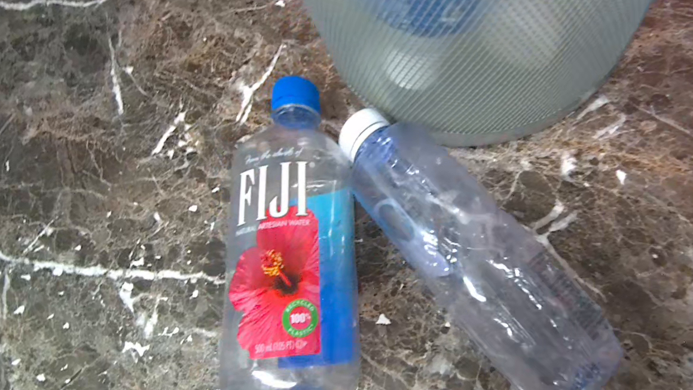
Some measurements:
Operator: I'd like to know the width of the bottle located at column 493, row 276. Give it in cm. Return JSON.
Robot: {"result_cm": 5.3}
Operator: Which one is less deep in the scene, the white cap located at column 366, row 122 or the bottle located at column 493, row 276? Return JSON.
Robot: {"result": "bottle"}
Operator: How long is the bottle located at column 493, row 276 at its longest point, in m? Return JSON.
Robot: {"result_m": 0.179}
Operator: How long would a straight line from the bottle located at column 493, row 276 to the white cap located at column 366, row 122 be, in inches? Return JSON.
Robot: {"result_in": 4.4}
